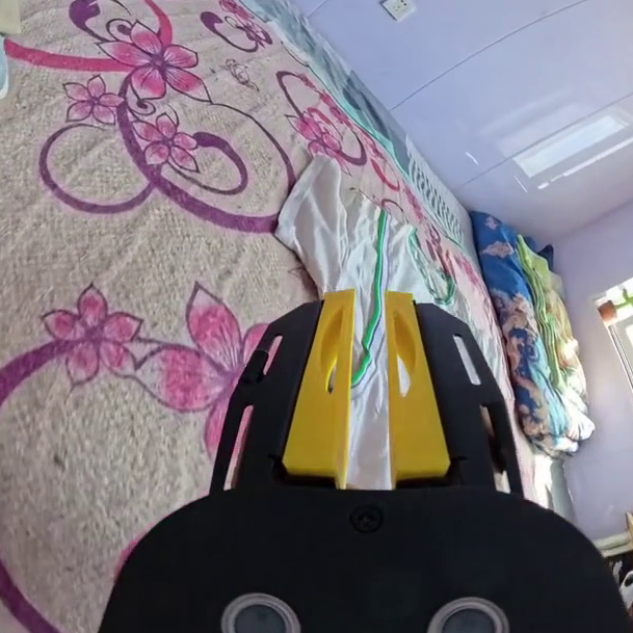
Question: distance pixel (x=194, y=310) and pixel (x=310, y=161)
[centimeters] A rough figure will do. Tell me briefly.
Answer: About 30 centimeters.

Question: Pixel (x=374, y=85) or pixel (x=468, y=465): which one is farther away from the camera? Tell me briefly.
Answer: Pixel (x=374, y=85).

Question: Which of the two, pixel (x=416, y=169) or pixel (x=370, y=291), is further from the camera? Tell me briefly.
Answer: Probably pixel (x=416, y=169).

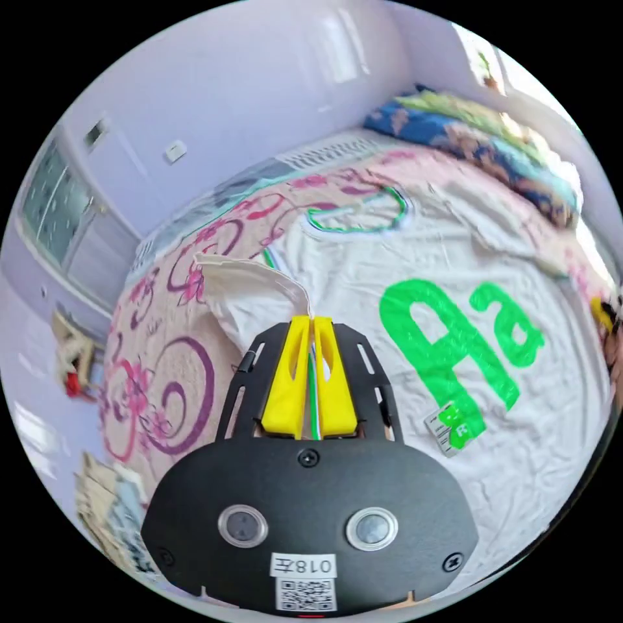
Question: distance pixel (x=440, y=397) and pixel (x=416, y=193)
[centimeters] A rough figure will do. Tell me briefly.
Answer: About 36 centimeters.

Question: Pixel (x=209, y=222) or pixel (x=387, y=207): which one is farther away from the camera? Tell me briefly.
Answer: Pixel (x=209, y=222).

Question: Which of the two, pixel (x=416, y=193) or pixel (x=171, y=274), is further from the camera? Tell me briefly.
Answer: Probably pixel (x=171, y=274).

